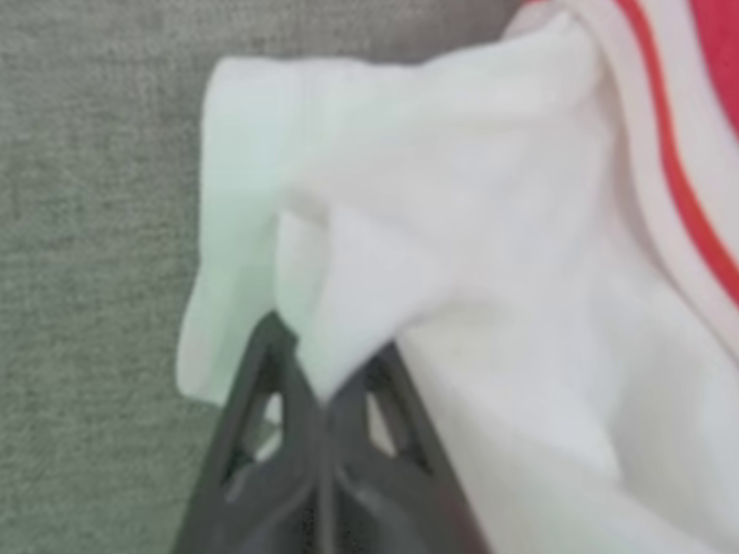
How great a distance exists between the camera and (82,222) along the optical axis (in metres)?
0.116

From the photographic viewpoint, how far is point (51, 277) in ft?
0.377

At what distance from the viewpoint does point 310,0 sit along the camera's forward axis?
0.398ft

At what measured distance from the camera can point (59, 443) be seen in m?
0.115

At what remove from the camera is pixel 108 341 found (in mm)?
116

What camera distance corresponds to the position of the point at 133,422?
117 mm

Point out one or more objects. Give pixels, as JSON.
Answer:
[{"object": "white sleeve", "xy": [446, 294]}]
